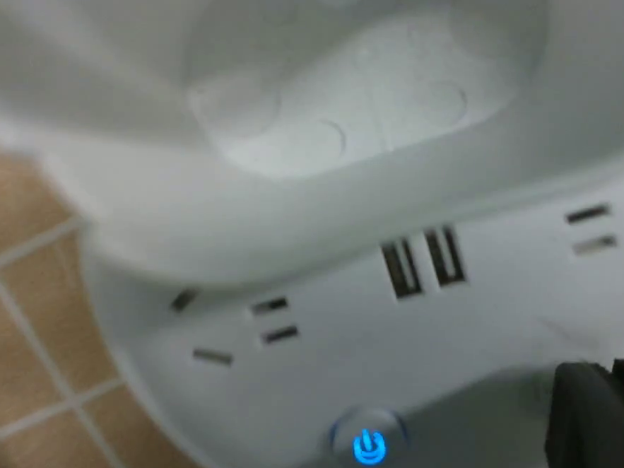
What is the direct line distance between the point at 333,129 and the blue button at 368,447?
Approx. 6.6 centimetres.
Which is the more distant of point 384,88 and point 96,110?
Point 384,88.
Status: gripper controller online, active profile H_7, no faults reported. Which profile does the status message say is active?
The active profile is H_7.
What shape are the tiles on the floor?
Four-sided, with straight edges
The point at 333,129 closer than 28 centimetres to the lens?
Yep.
Of point 201,223 and point 165,318, which is a longer way from the camera?
Point 165,318.
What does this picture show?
A blurry close-up of a white plastic device with slots and a glowing blue power symbol, above a tan tiled floor.
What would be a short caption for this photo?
White device with glowing power button
